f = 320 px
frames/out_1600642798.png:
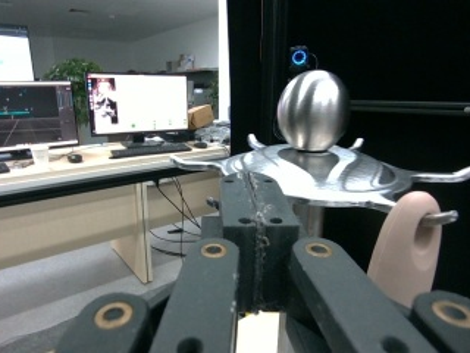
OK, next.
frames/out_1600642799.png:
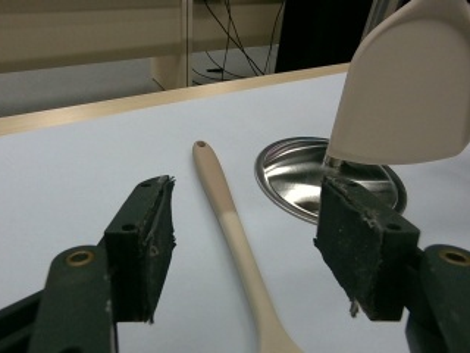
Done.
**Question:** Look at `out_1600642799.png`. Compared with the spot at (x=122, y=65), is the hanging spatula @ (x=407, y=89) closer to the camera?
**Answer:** Yes.

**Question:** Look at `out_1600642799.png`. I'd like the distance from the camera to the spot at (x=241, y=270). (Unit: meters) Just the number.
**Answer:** 0.2

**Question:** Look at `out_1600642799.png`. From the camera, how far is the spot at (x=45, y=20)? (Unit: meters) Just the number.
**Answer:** 1.2

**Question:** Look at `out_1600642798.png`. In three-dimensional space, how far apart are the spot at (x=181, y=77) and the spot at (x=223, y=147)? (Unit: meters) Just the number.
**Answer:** 0.5

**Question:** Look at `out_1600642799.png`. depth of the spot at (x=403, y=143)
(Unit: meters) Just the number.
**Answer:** 0.2

